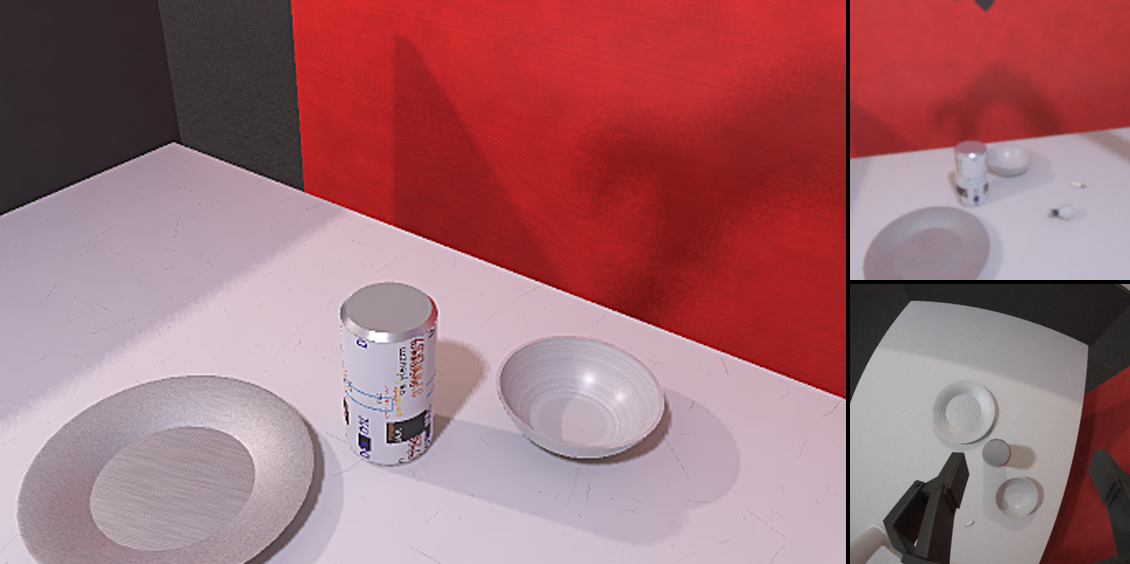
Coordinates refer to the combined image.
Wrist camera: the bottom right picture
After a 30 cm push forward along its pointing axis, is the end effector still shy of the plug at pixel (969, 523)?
no
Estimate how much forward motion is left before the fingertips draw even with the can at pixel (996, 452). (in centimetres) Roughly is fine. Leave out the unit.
20
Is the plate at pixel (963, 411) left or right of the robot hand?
left
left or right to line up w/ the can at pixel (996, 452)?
left
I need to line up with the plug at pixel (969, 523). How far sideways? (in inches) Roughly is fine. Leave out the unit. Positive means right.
-6
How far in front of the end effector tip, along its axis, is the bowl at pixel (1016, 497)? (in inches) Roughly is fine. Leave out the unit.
9
